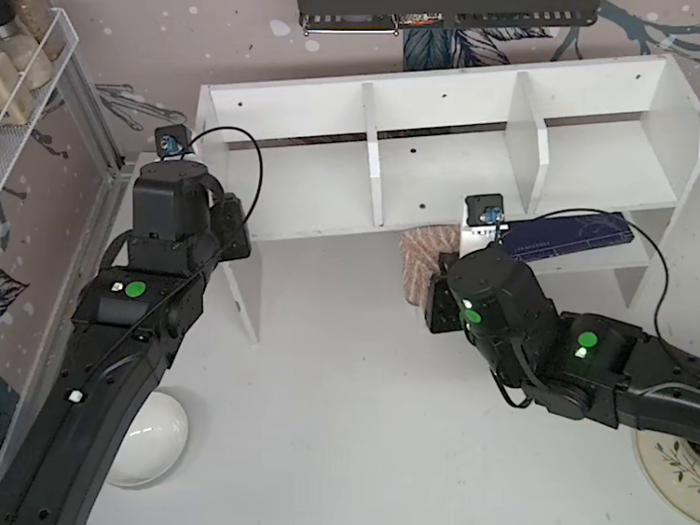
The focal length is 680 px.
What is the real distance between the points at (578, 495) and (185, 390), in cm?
53.8
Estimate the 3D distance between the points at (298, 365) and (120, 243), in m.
0.446
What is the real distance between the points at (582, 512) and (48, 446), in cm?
63.9
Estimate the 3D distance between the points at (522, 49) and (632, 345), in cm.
71.3
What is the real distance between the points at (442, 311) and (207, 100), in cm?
38.0
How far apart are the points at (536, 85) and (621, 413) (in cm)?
43.5
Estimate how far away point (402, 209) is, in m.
0.835
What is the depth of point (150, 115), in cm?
121.7
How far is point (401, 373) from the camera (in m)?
0.953
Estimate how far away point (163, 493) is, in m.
0.824
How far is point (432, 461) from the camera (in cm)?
87.7
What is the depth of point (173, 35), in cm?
110.3
